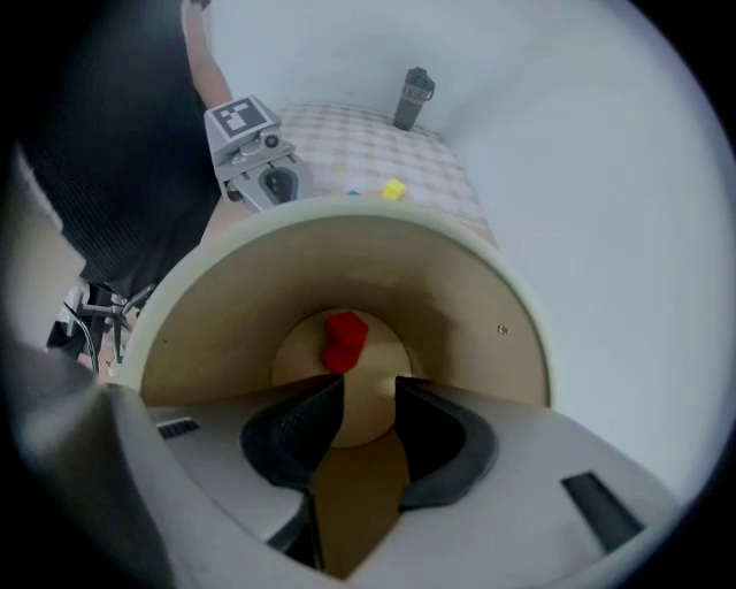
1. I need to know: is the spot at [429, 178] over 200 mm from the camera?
yes
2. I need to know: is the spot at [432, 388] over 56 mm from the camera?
yes
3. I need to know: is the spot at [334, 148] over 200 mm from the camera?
yes
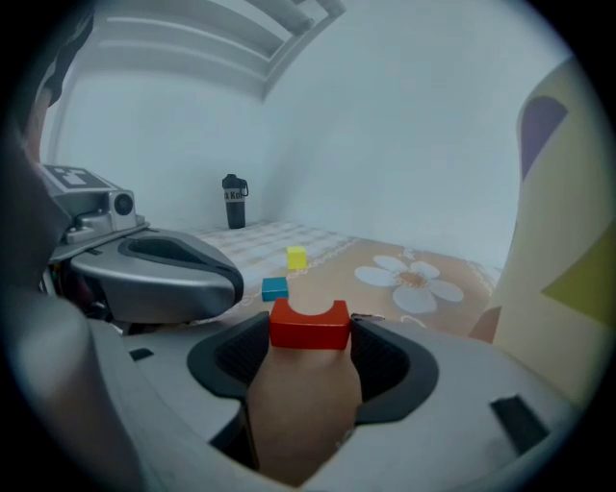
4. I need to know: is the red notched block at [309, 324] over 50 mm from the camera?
yes
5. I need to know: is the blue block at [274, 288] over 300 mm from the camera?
no
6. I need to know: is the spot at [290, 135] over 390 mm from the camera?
yes
